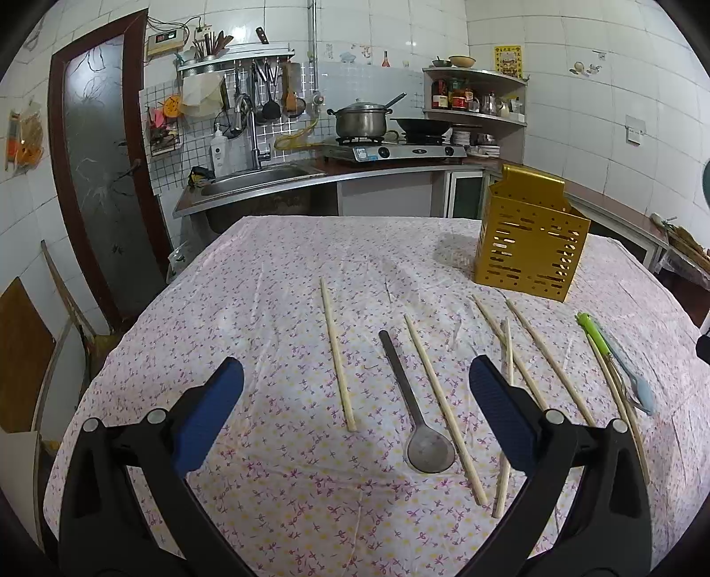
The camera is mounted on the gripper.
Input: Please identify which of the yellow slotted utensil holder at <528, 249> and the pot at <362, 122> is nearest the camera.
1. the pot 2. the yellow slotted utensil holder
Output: 2
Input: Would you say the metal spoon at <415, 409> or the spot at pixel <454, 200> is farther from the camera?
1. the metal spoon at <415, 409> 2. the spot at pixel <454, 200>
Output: 2
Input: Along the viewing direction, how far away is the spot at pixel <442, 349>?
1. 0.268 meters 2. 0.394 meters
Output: 1
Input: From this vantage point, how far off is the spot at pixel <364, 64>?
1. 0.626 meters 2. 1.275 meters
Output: 2
